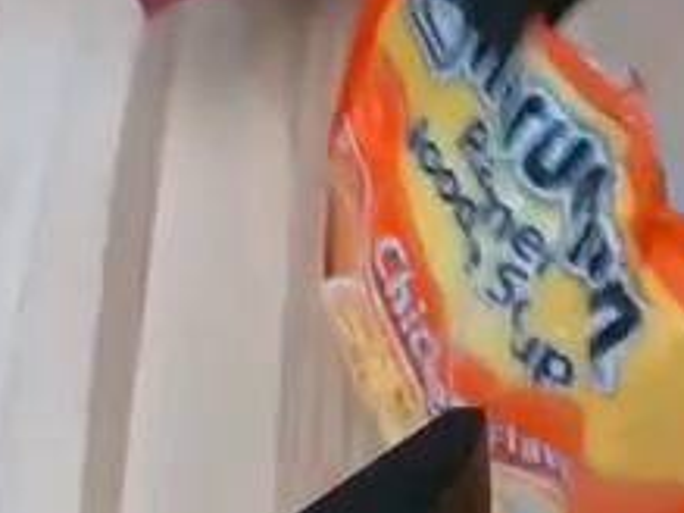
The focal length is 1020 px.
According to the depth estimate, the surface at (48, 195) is 33.6 cm from the camera.
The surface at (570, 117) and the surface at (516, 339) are 3.6 cm apart.
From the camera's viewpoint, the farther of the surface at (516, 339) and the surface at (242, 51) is the surface at (242, 51).
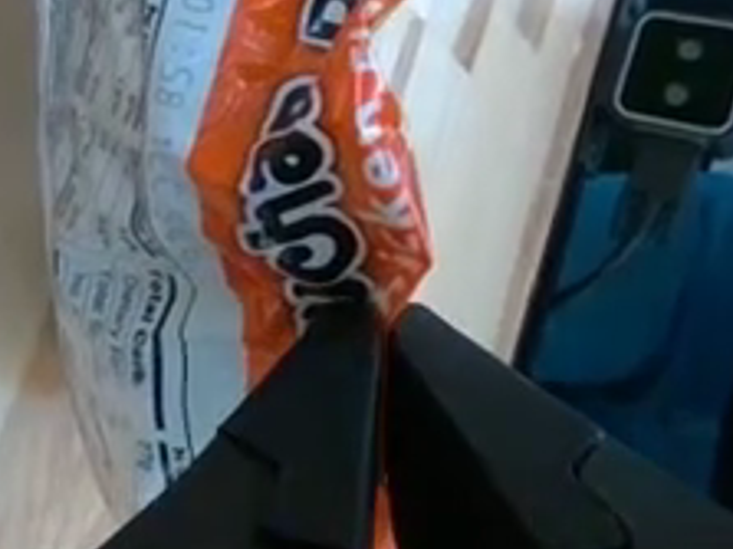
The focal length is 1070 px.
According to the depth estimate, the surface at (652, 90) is 40.7 cm from the camera.
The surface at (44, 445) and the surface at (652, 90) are 28.8 cm apart.
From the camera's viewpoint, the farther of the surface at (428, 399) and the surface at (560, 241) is the surface at (560, 241).
